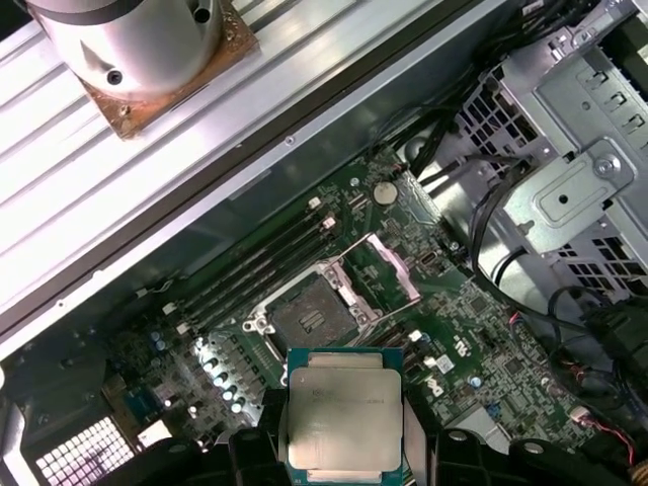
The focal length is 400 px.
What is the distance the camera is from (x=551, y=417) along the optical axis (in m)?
0.33

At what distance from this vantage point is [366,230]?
0.34 metres

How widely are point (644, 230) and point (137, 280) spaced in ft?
1.11

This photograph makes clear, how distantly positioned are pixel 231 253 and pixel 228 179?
6.07 inches

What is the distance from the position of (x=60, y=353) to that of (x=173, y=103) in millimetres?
234

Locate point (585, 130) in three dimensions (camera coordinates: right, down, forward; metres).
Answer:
(0.175, -0.078, 0.264)

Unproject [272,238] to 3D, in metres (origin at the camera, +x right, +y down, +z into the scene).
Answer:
(-0.042, -0.007, 0.343)

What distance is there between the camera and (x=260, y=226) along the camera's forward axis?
344 millimetres

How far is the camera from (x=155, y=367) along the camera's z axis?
1.109 feet

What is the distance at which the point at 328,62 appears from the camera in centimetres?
37.5

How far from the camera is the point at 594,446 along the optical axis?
1.054 feet

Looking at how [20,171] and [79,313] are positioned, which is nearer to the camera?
[79,313]

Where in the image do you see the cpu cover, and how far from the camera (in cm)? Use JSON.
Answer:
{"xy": [396, 265], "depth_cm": 28.7}

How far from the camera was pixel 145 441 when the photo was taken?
30.5 cm

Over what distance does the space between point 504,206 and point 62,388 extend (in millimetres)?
303

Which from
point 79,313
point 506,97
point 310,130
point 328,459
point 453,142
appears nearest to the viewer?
point 328,459

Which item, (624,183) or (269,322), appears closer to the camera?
(624,183)

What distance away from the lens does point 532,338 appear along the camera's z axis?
336 millimetres
